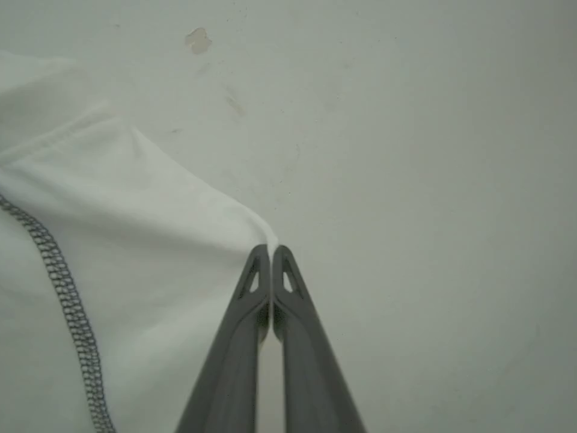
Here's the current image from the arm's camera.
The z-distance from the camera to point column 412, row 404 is 22.9 cm.
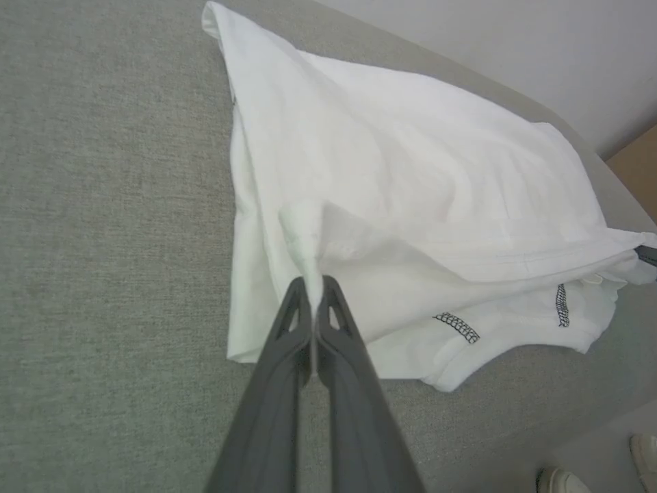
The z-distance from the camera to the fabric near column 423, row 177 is 21.2 cm.
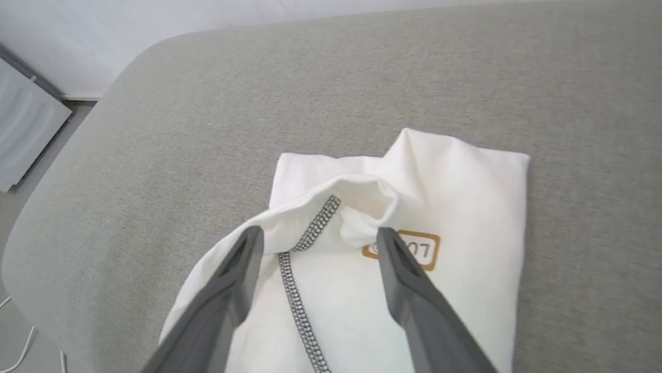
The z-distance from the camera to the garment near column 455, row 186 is 18.9 cm.
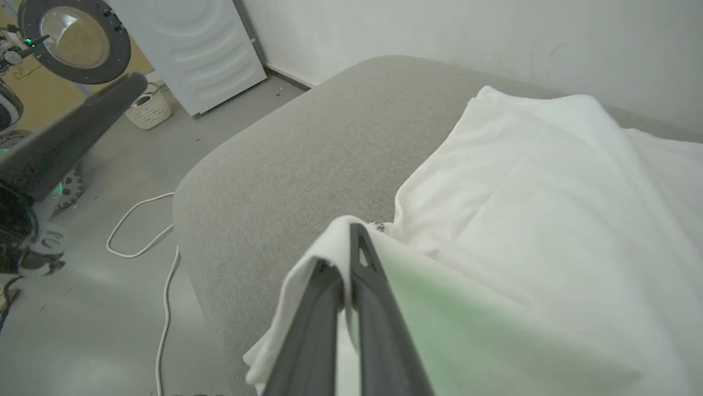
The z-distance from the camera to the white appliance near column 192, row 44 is 142.5 cm.
